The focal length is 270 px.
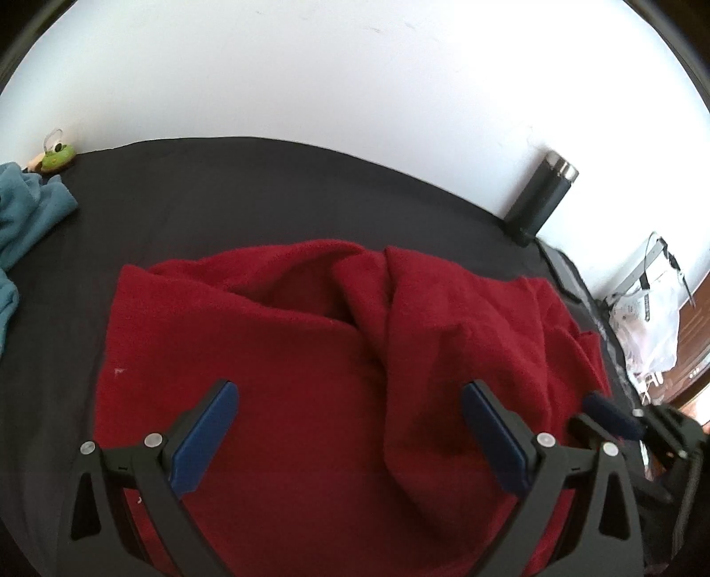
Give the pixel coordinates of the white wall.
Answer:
(355, 67)

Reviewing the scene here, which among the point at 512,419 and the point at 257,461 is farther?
the point at 257,461

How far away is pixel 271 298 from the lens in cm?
16.2

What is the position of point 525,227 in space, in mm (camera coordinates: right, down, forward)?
(327, -140, 415)

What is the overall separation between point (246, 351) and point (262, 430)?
0.040m

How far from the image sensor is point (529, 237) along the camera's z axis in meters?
0.425

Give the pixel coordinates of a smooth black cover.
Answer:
(266, 186)

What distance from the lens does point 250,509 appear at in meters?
0.089

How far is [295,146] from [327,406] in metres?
0.343

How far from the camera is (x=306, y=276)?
0.172 metres

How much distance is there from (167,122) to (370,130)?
0.979 feet

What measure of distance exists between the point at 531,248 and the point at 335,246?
1.526ft

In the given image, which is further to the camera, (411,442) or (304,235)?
(304,235)

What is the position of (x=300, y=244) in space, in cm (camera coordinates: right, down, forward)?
(-3.3, -3.8, 17.5)

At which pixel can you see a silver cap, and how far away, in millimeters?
(562,166), 315 millimeters

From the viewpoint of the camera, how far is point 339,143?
0.343 metres

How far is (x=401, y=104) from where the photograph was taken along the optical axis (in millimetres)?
298

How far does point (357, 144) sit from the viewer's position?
0.348 meters

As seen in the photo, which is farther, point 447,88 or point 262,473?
point 447,88

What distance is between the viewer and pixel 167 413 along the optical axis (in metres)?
0.101

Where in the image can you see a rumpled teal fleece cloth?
[26, 212]
